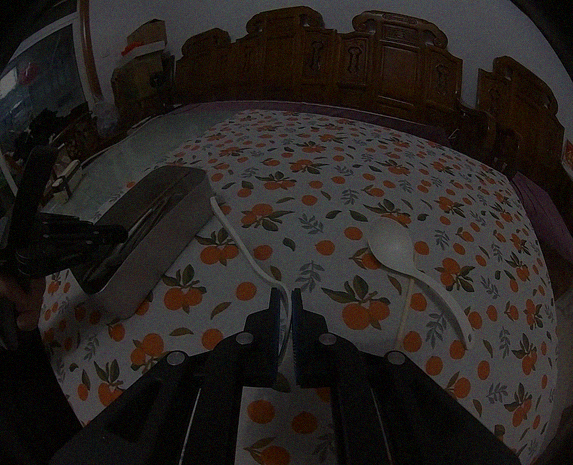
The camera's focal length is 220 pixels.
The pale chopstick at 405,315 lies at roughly 175 millimeters from the camera.
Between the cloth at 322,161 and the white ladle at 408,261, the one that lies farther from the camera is the cloth.
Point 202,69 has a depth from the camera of 1240 millimeters.
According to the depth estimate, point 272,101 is 1128 millimeters from the camera.
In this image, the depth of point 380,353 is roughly 156 millimeters.
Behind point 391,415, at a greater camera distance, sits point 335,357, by 24 millimeters.
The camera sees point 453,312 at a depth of 164 millimeters.
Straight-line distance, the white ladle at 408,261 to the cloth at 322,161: 234 millimeters.
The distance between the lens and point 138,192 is 273 millimeters.
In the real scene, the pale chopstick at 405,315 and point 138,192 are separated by 373 millimeters, point to point.
